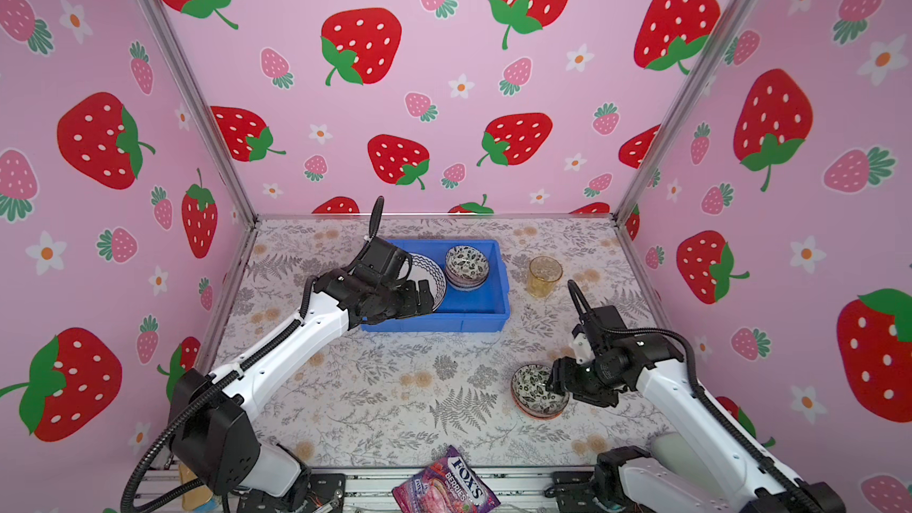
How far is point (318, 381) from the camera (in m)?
0.91
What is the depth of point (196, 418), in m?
0.47
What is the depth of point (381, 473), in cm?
78.8
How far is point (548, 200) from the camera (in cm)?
124.0
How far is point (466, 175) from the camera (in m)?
1.16
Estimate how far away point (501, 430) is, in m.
0.84
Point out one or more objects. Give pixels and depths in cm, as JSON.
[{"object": "black leaf pattern pink bowl", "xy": [467, 267], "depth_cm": 105.3}, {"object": "purple Fox's candy bag", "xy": [447, 495], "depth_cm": 73.1}, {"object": "amber glass cup", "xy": [542, 270], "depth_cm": 105.7}]
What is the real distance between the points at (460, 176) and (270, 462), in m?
0.88
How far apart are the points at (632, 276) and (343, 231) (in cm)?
85.7
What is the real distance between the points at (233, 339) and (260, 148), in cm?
52.1
